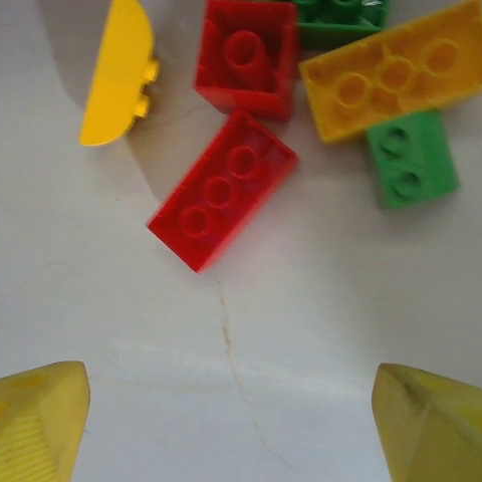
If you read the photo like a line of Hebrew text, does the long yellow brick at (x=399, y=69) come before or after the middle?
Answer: before
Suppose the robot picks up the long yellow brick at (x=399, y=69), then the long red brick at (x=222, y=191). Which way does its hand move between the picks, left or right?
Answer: left
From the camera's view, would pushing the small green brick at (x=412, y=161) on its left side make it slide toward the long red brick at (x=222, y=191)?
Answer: no
